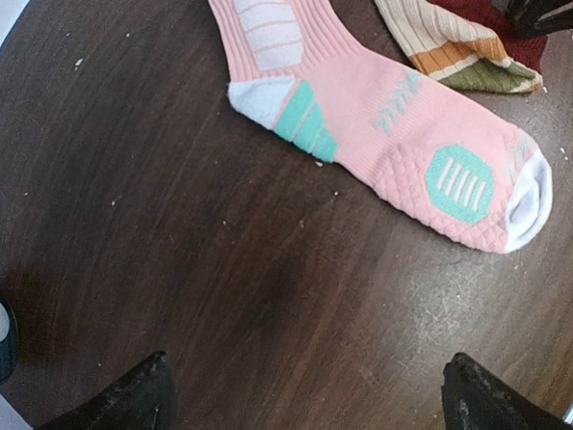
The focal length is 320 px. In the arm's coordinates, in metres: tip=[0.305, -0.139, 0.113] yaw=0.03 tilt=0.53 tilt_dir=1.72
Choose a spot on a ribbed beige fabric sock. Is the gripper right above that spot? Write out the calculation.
Ribbed beige fabric sock: at (435, 8)
Where the gripper would land: (321, 308)
Gap right in the image ≈ 0.087 m
Gap up in the image ≈ 0.209 m
Image right, in the arm's axes = (cos(yaw), sin(yaw)) = (cos(0.03), sin(0.03)) = (1.000, 0.030)
Image up, in the arm's axes = (-sin(yaw), cos(yaw)) = (-0.030, 1.000)
Move = gap right × image right + gap up × image up = 0.087 × (1.000, 0.030) + 0.209 × (-0.030, 1.000) = (0.081, 0.212) m
New position = tip + move = (0.305, -0.139) + (0.081, 0.212) = (0.386, 0.073) m
Distance to move = √(0.081² + 0.212²) = 0.227 m
Lined up (within 0.02 m)? 0.227 ≥ 0.02, so no
